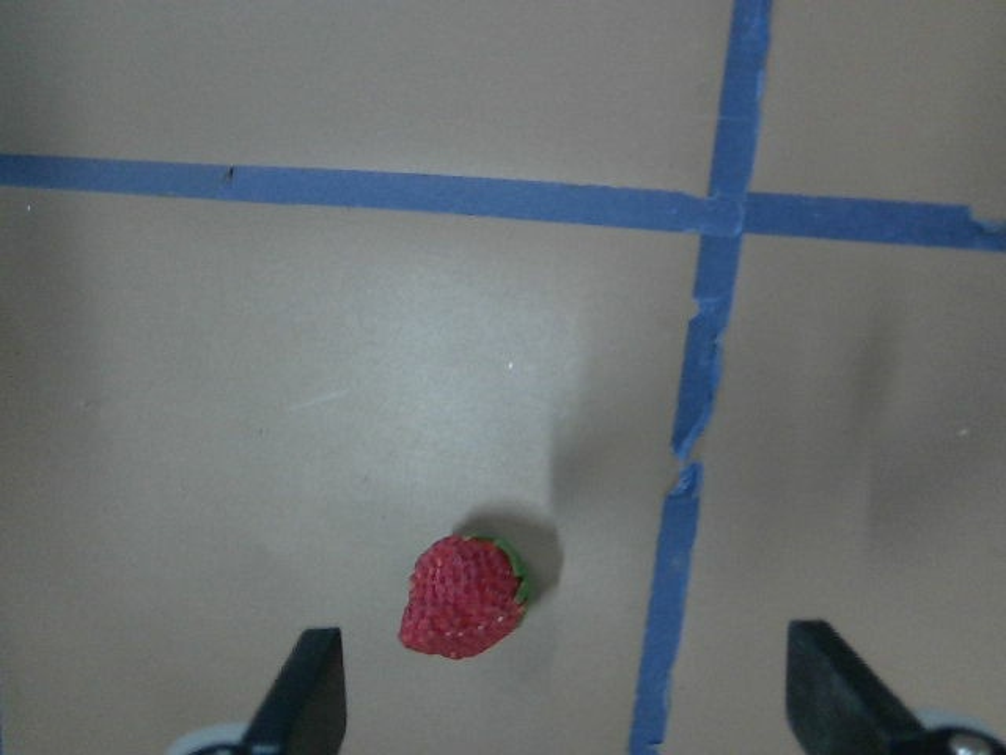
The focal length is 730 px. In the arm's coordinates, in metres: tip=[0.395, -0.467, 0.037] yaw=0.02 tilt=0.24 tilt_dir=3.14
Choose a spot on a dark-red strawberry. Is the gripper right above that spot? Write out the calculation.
Dark-red strawberry: pixel (466, 585)
Going straight down, the gripper lands at: (588, 571)
Offset right in the image ≈ -0.028 m
Offset up in the image ≈ 0.004 m
Image right, in the arm's axes = (cos(yaw), sin(yaw)) = (cos(0.02), sin(0.02)) = (1.000, 0.020)
Image up, in the arm's axes = (-sin(yaw), cos(yaw)) = (-0.020, 1.000)
Move = offset right × image right + offset up × image up = -0.028 × (1.000, 0.020) + 0.004 × (-0.020, 1.000) = (-0.028, 0.003) m
Target = tip + move = (0.395, -0.467) + (-0.028, 0.003) = (0.367, -0.464) m
Distance to move = √((-0.028)² + 0.003²) = 0.028 m
Lined up (within 0.02 m)? 0.028 ≥ 0.02, so no
